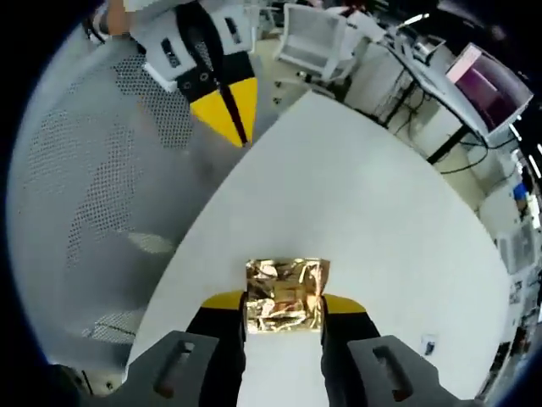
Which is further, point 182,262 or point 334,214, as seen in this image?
point 334,214

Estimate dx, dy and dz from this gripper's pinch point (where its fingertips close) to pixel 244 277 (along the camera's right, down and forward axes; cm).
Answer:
(-4.6, 0.4, 2.6)

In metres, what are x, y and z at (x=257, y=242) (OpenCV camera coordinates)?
(-0.023, 0.028, 0.167)

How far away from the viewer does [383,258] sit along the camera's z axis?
180 mm

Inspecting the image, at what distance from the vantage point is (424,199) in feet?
0.75

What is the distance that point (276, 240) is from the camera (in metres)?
0.17

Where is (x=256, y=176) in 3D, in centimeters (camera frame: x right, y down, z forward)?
(-2.8, -3.9, 19.3)

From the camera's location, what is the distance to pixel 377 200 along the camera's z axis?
0.680 feet

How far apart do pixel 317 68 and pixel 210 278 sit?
4.536 feet

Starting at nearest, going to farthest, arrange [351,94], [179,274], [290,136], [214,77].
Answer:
[214,77] → [179,274] → [290,136] → [351,94]

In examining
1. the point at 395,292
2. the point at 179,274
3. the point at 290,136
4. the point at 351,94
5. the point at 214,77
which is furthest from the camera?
the point at 351,94

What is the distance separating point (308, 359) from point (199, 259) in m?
0.14

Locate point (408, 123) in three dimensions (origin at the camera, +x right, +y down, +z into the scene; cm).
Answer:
(137.8, -96.5, 141.8)

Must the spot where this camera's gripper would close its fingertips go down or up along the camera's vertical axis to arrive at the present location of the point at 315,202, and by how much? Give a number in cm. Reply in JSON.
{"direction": "up", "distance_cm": 6.6}

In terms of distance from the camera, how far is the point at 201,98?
87mm

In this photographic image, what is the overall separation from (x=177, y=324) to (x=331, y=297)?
5.63 inches

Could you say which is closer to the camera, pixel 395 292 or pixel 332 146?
pixel 395 292

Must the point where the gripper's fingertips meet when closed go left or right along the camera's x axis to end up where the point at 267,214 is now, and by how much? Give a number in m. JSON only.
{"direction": "left", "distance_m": 0.026}

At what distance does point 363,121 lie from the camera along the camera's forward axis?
0.27 metres

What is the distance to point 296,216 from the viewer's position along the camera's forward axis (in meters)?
0.18

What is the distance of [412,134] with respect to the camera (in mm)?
1377

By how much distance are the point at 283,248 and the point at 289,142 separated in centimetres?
13.3

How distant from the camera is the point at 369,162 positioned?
0.755ft

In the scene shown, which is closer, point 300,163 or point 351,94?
point 300,163

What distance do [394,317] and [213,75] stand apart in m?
0.29

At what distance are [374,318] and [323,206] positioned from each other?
14.1 cm

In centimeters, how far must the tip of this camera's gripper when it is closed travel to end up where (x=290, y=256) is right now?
4.1
